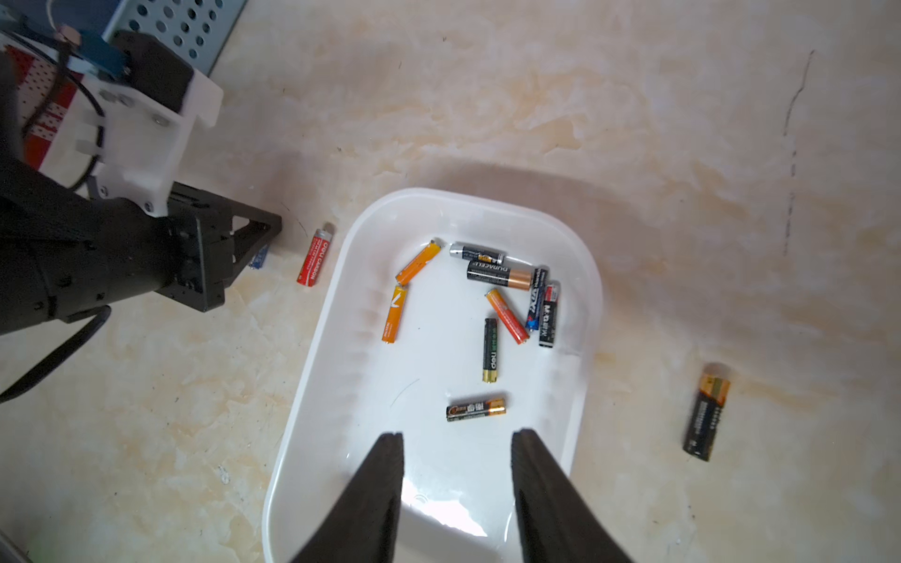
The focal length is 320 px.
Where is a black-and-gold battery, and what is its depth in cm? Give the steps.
Location: (706, 412)
Edge pixels: (694, 455), (720, 365)
Span in pixels = √((720 − 694)² + (455 − 365)²) = 94 px
Real span ≈ 5.8 cm
Depth = focal length × real span / span in pixels = 320 × 5.8 / 94 = 19.7 cm
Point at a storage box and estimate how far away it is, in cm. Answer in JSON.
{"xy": [429, 370], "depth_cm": 24.9}
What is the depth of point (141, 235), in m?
0.188
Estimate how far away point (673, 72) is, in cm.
25.1
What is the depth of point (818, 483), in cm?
19.0
